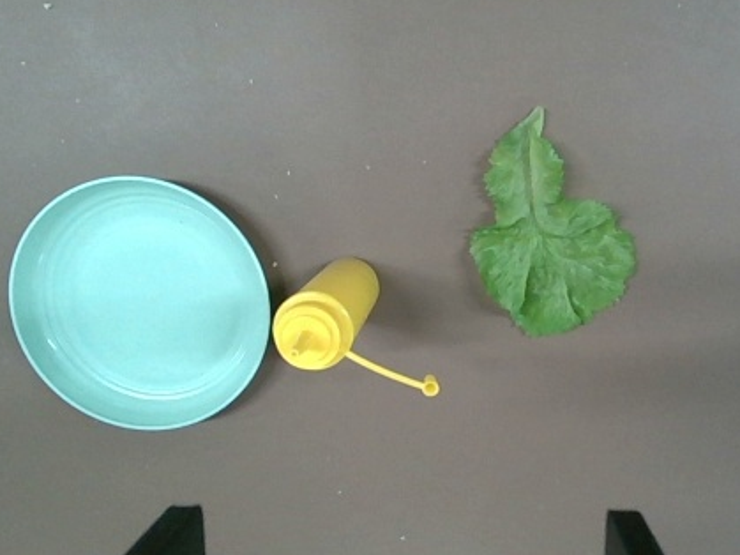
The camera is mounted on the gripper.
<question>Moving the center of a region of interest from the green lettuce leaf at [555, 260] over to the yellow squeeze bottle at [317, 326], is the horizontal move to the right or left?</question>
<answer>Left</answer>
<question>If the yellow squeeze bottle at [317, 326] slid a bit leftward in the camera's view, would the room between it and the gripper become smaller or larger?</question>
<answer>Larger</answer>
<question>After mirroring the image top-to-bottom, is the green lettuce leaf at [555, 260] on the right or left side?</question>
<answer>Right</answer>
